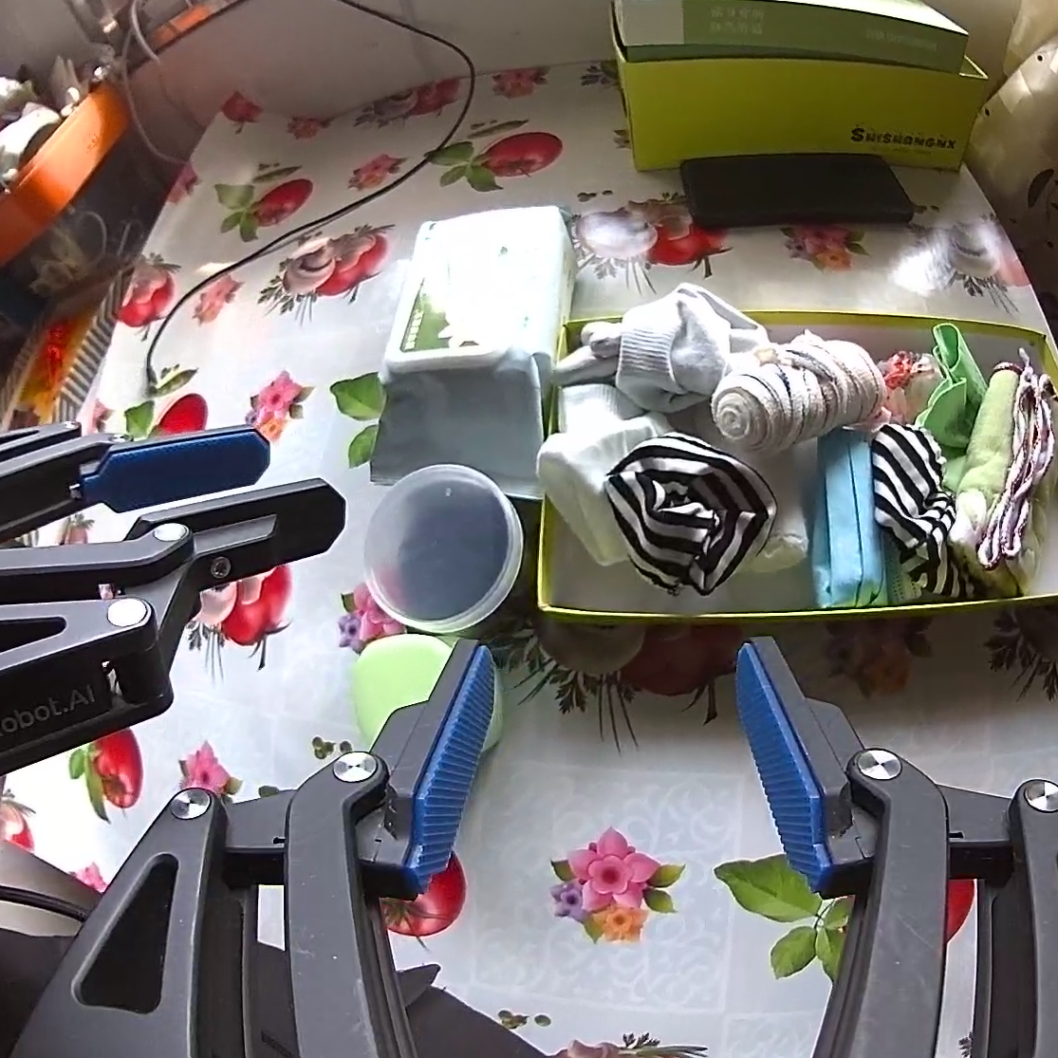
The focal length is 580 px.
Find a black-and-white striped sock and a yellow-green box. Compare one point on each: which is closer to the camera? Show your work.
Black-and-white striped sock: pixel (694, 510), depth ≈ 22.7 cm
Yellow-green box: pixel (688, 107), depth ≈ 33.6 cm
Comparison: 22.7 < 33.6
Closer: black-and-white striped sock
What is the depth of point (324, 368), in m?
0.355
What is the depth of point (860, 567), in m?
0.229
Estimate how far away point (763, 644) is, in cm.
11.5
